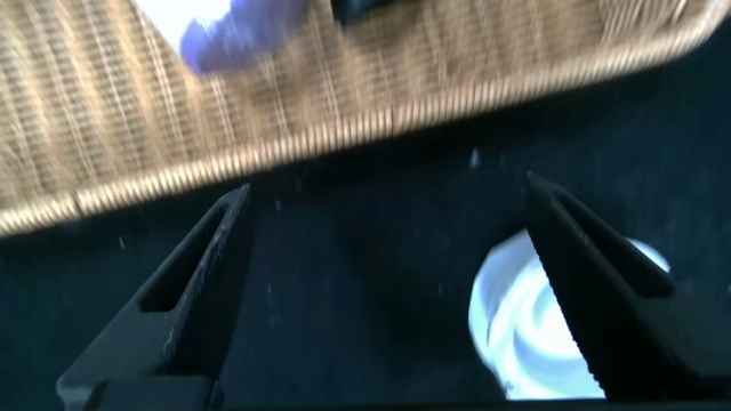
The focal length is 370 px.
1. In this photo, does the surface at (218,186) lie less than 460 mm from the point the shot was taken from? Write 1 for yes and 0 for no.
1
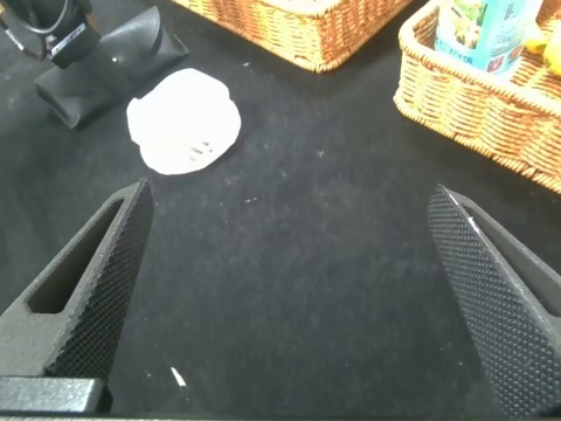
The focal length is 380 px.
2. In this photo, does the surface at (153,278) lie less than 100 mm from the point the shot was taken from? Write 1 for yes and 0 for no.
0
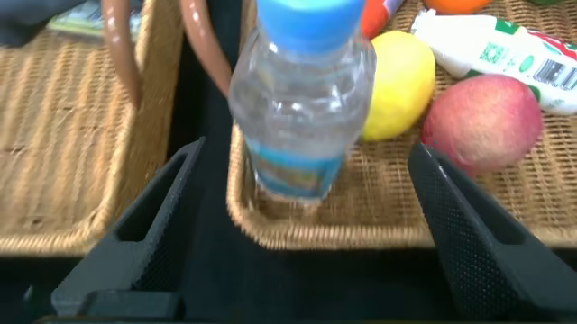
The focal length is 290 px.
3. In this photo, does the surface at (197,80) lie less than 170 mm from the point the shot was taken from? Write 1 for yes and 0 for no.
0
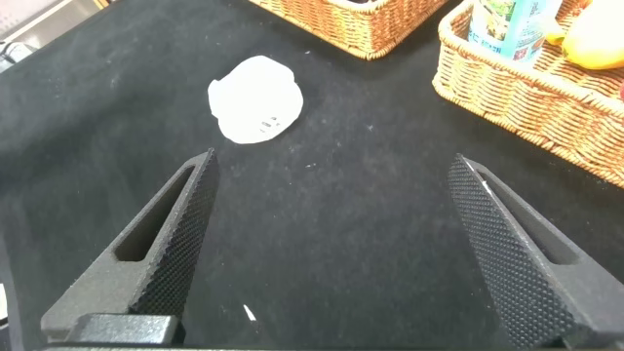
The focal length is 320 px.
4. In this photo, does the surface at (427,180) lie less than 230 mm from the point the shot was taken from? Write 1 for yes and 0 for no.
0
